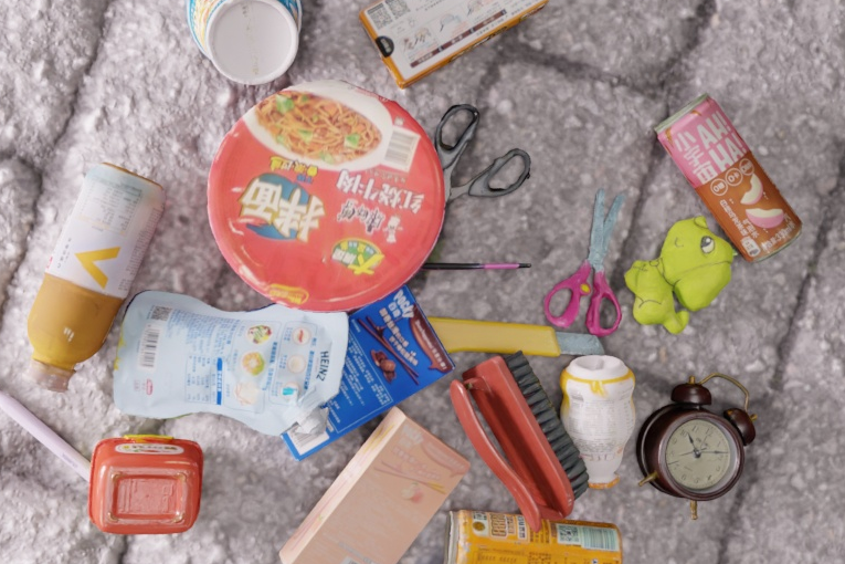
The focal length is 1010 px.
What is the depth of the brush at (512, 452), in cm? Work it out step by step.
Opposite edges: (478, 364), (566, 517)
Physical span parallel to the image plane ≈ 14.8 cm
Span in pixels = sqrt((566 - 478)^2 + (517 - 364)^2) = 177 px
Distance = focal length * physical span / span in pixels = 1010 * 14.8 / 177 = 84.5 cm
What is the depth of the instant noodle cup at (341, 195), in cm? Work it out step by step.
Opposite edges: (207, 195), (446, 195)
Physical span parallel to the image plane ≈ 19.9 cm
Span in pixels = 446 - 207 = 239 px
Distance = focal length * physical span / span in pixels = 1010 * 19.9 / 239 = 84.1 cm
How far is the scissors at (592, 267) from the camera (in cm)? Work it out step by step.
Opposite edges: (601, 189), (597, 336)
Physical span parallel to the image plane ≈ 13.0 cm
Span in pixels = sqrt((601 - 597)^2 + (336 - 189)^2) = 147 px
Distance = focal length * physical span / span in pixels = 1010 * 13.0 / 147 = 89.3 cm
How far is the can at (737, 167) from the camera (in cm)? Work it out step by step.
Opposite edges: (678, 110), (779, 251)
Physical span parallel to the image plane ≈ 15.1 cm
Span in pixels = sqrt((779 - 678)^2 + (251 - 110)^2) = 173 px
Distance = focal length * physical span / span in pixels = 1010 * 15.1 / 173 = 88.2 cm
